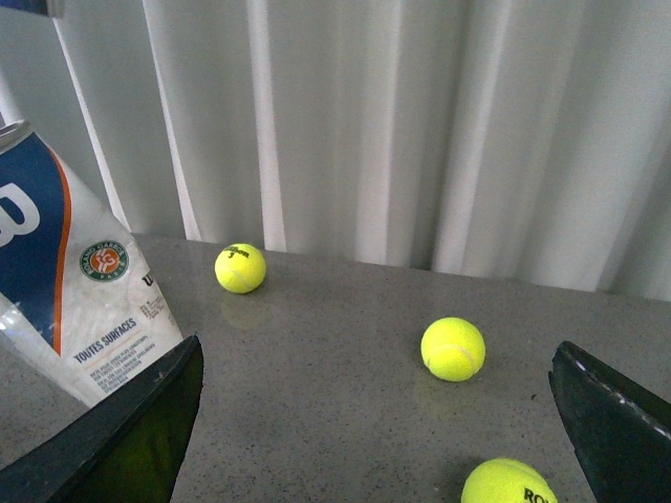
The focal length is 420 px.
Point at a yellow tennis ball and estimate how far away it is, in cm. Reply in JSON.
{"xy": [453, 345], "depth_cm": 43.0}
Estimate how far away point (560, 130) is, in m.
0.539
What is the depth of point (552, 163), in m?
0.565
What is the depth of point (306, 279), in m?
0.631
